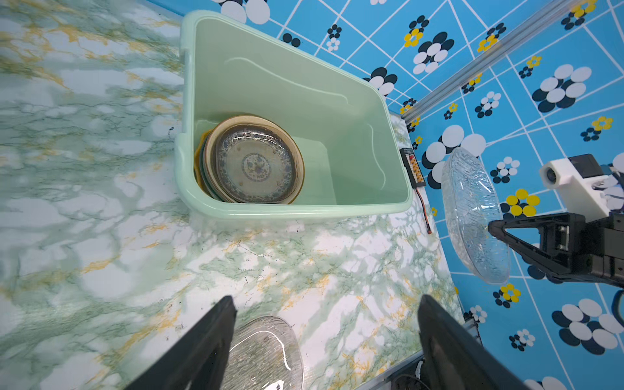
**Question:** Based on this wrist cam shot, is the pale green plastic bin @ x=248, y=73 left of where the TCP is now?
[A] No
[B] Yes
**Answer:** B

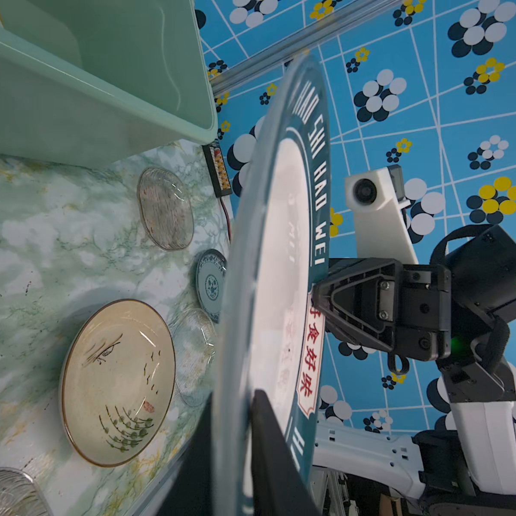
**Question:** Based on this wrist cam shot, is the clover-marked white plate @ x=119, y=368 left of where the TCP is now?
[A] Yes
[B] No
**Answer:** A

